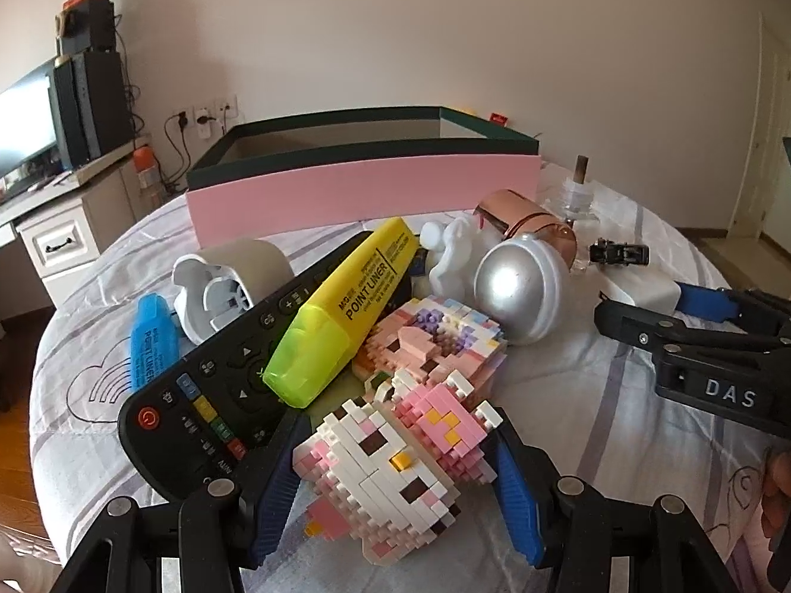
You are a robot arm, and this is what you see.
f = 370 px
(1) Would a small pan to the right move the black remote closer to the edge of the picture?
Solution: Yes.
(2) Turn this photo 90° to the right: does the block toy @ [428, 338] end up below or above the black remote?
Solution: Below.
